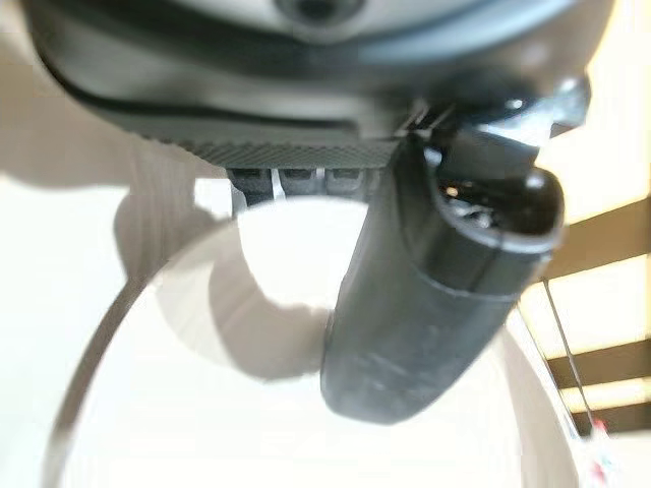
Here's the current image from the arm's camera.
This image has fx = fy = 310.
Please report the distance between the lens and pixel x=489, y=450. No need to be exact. ~14 cm
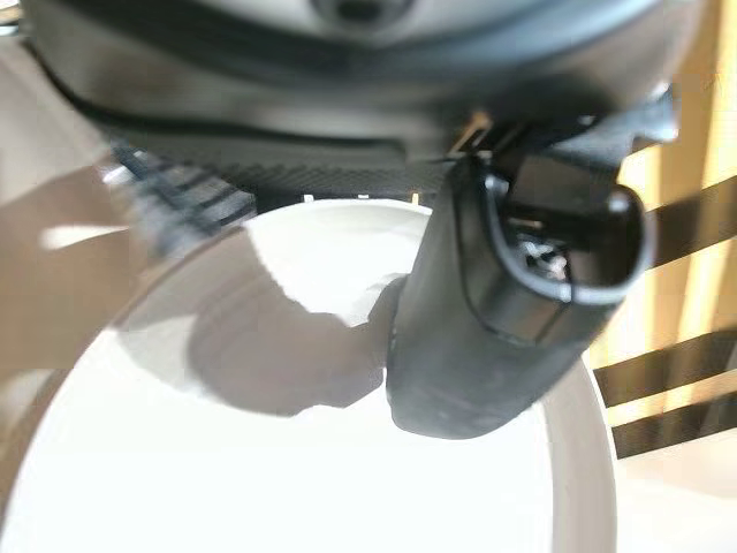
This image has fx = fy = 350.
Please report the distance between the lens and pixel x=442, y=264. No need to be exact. ~6 cm
